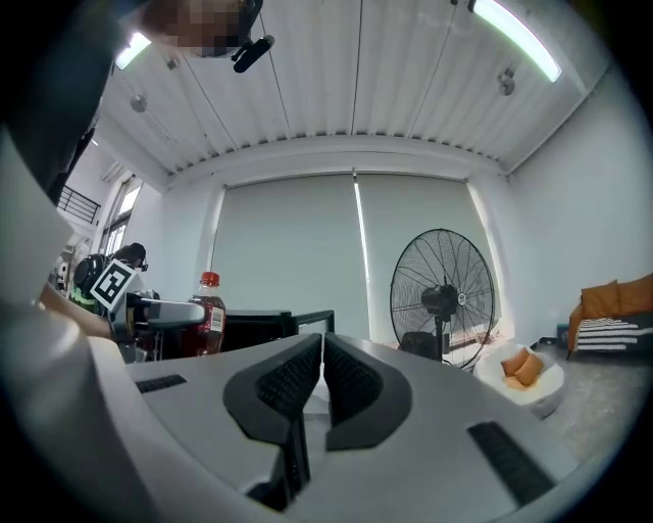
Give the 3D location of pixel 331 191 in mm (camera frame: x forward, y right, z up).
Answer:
(1771, 45, 823)

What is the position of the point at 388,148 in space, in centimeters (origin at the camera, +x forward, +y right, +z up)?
(159.9, 75.3, 137.6)

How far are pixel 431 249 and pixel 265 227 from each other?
1.620 metres

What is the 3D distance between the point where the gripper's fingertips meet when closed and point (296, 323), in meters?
0.470

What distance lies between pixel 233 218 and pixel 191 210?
0.656m

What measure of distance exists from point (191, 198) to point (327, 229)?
200.2 centimetres

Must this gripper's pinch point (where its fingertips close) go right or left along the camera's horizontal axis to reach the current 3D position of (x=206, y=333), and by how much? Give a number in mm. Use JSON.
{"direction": "left", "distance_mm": 144}

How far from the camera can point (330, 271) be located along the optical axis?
1.536m

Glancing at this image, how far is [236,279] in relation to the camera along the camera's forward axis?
1558 millimetres

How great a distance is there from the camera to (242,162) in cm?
169.1

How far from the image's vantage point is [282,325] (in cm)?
54.1

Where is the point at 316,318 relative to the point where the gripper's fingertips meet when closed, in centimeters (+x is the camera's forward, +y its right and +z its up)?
(59.0, -4.3, -22.1)

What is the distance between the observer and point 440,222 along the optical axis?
1.625 meters

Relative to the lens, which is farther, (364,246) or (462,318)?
(364,246)

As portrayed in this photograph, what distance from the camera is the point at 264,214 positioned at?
5.705ft

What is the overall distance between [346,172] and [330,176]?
0.214 meters

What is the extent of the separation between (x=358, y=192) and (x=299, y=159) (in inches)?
33.43

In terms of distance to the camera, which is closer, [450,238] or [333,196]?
[450,238]

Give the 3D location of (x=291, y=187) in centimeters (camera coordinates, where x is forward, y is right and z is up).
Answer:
(181.4, -45.4, 91.0)

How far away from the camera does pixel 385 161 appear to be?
1.696m

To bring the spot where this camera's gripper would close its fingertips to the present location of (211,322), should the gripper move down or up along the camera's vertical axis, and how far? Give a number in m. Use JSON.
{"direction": "down", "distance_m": 0.028}

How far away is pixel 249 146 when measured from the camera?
165.5 cm

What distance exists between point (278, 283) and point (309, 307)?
0.409 meters

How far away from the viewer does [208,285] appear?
20.8 centimetres

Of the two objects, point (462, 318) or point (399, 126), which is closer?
point (462, 318)
